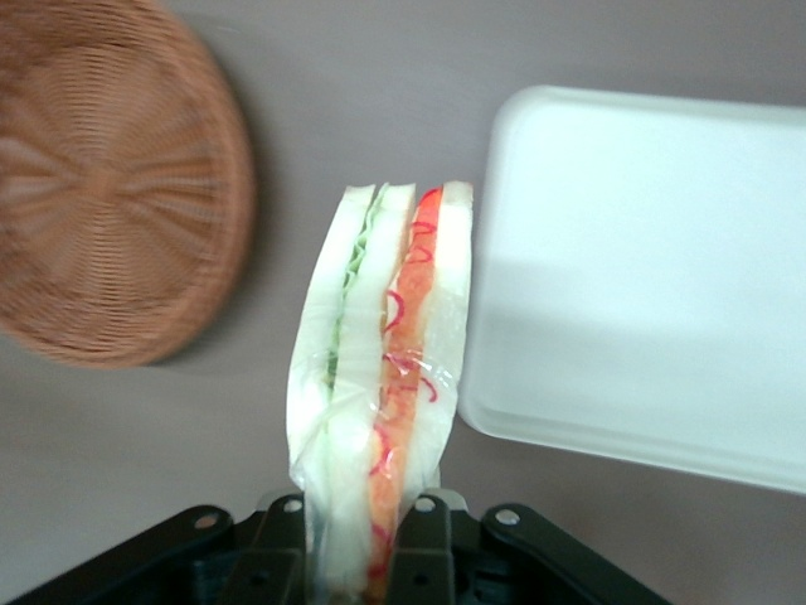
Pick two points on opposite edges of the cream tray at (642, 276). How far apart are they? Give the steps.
Actual size ~ 27.2 cm
Opposite edges: (631, 461), (662, 97)
Apparent size = sqrt((662 - 631)**2 + (461 - 97)**2) = 365 px
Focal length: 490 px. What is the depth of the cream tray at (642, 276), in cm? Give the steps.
Depth = focal length * actual size / apparent size = 490 * 27.2 / 365 = 36.5 cm
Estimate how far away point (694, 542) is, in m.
0.395
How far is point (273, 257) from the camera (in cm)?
40.6
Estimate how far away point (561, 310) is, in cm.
37.5
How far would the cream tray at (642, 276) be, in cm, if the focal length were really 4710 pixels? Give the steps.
Depth = focal length * actual size / apparent size = 4710 * 27.2 / 365 = 351.0 cm
